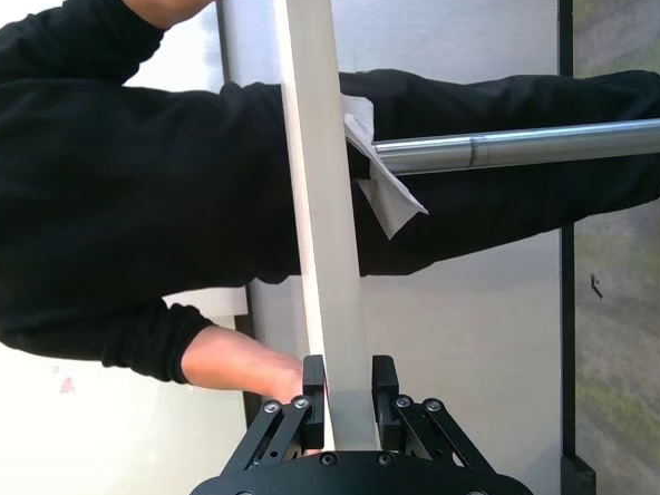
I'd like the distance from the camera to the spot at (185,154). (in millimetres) 627 mm
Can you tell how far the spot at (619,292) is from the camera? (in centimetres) 115.9 cm
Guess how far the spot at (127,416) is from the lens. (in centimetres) 126.4 cm
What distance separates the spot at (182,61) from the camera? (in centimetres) 119.1 cm
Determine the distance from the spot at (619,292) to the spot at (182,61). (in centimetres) 132.5 cm
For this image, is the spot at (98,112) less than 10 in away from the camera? No
